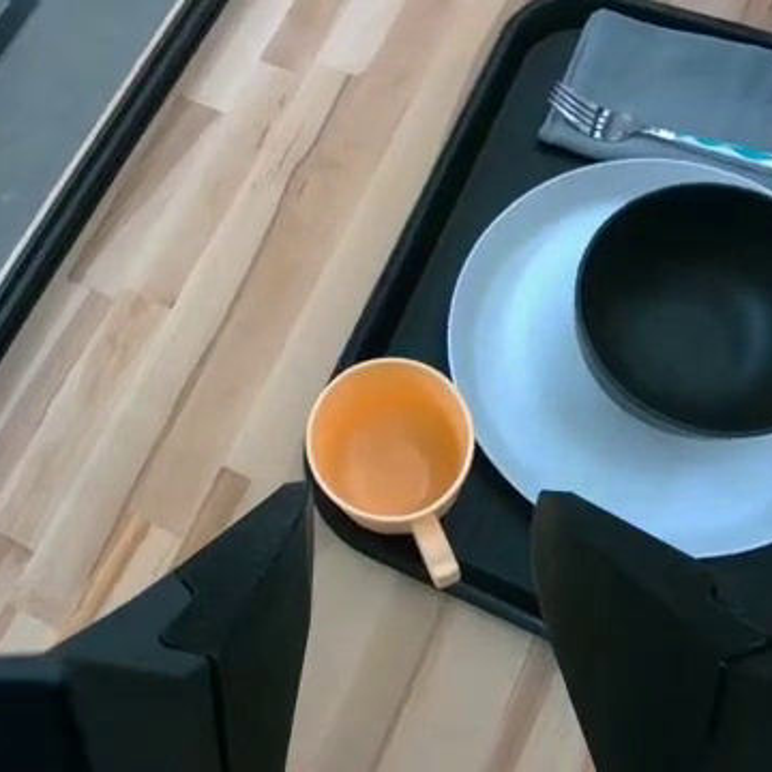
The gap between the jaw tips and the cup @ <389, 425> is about 31.3 cm.
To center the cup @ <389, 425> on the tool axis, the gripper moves 0.7 cm right and 10.8 cm down.
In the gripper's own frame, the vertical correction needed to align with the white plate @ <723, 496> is 14.6 cm down.
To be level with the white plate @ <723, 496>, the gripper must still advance 27.5 cm.
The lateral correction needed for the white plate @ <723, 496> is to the right.
